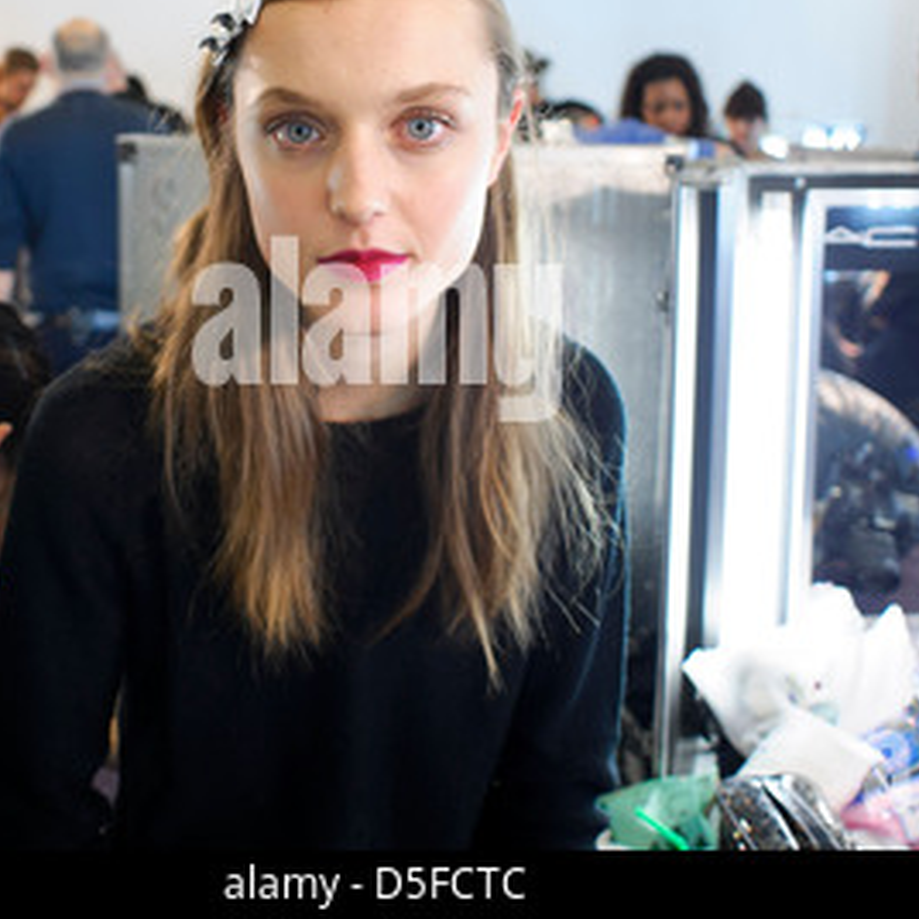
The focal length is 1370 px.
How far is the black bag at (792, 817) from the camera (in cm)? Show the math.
Endpoints: (720, 833), (846, 830)
Actual span ≈ 11.9 cm
Span in the image = sqrt((846 - 720)^2 + (833 - 830)^2) = 126 px
Distance from the camera = focal length * actual span / span in the image = 1370 * 11.9 / 126 = 129.4 cm
